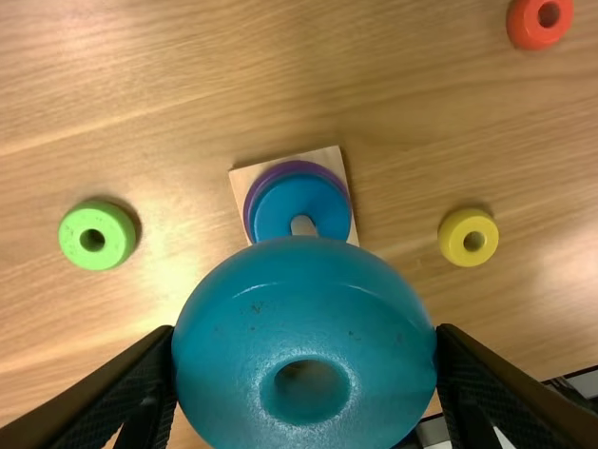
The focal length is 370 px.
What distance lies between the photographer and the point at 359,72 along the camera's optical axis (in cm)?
27.7

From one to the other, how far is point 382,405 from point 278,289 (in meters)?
0.036

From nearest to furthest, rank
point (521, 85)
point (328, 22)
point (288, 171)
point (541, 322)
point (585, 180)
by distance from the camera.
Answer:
point (288, 171)
point (328, 22)
point (521, 85)
point (585, 180)
point (541, 322)

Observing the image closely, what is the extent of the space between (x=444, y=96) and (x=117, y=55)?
0.243 meters

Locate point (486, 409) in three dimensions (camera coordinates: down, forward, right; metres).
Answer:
(0.032, 0.063, 0.032)

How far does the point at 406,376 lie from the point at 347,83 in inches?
9.58

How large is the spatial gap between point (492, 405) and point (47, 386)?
37.7 centimetres

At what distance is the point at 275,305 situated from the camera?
75mm

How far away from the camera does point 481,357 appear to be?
0.069 meters

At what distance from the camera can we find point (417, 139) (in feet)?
0.968

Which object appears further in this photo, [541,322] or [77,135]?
[541,322]

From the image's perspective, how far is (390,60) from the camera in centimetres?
27.7

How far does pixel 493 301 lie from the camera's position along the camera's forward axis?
1.123 feet

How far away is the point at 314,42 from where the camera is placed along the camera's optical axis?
0.269m

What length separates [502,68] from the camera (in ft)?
0.940

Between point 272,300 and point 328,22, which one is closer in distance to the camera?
point 272,300

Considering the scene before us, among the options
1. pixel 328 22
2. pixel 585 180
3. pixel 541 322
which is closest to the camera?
pixel 328 22

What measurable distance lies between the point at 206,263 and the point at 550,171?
30.2 cm

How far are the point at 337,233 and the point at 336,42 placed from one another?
0.141 m

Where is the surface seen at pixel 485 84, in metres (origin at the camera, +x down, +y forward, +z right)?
(-0.111, 0.289, 0.147)

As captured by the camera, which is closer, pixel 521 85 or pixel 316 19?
pixel 316 19

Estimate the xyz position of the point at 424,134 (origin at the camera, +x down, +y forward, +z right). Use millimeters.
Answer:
(-72, 295, 100)

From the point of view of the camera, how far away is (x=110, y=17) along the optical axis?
0.827 ft
